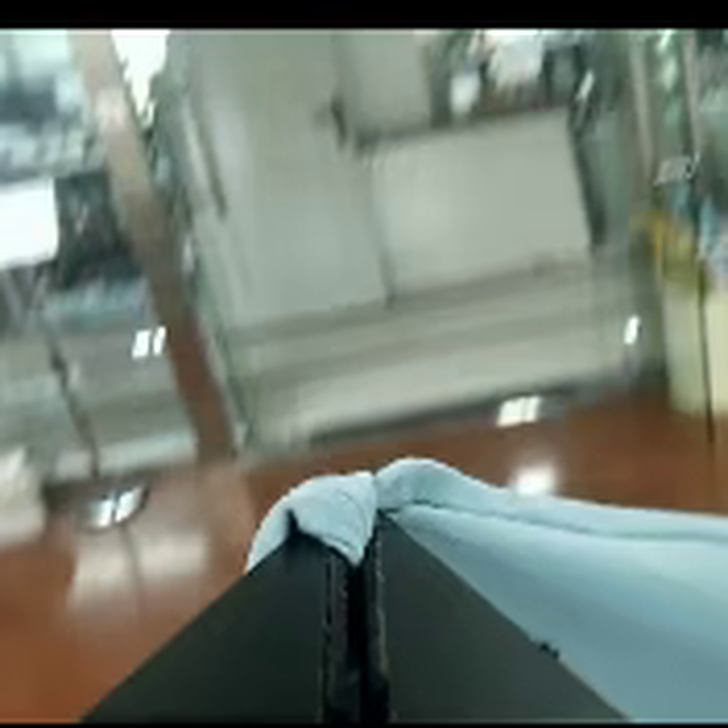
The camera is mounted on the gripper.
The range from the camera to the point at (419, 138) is 4.7ft.
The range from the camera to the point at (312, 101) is 4.6ft.
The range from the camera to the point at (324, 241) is 4.9ft.
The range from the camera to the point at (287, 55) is 4.5ft.
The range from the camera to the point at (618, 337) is 5.1ft.
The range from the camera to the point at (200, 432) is 5.2ft.
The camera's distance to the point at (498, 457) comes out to 4.7ft.
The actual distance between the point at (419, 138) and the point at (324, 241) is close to 0.7ft.
